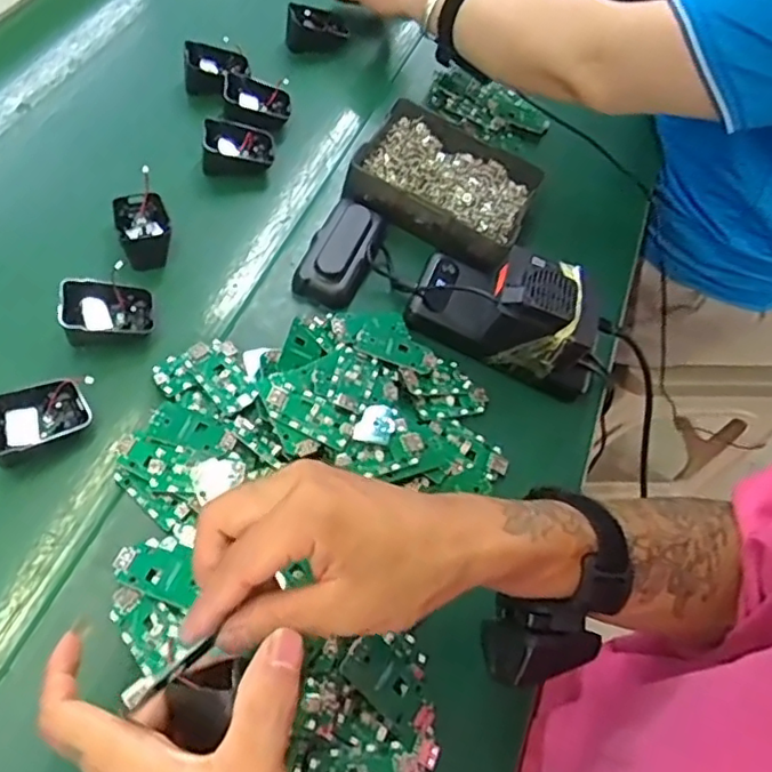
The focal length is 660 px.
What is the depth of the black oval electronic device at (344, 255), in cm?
57.0
